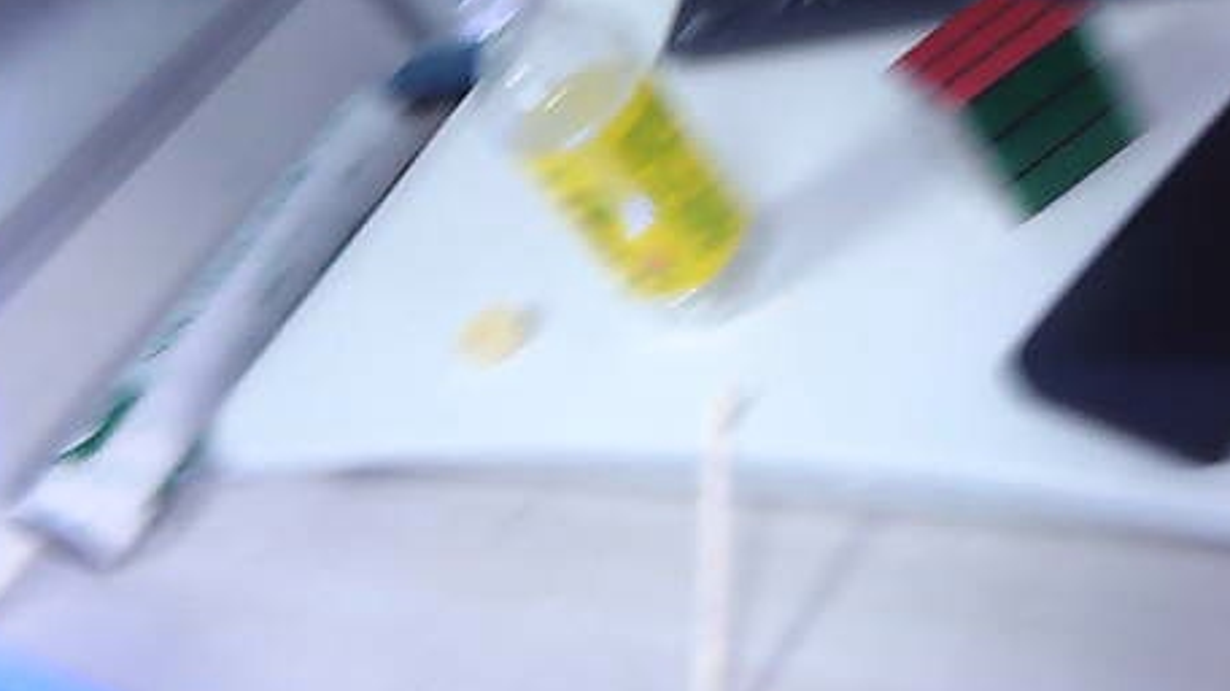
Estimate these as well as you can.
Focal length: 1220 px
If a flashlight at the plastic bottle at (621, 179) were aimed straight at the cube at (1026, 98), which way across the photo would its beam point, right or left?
right
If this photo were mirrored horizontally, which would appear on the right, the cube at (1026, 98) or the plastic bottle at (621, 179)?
the plastic bottle
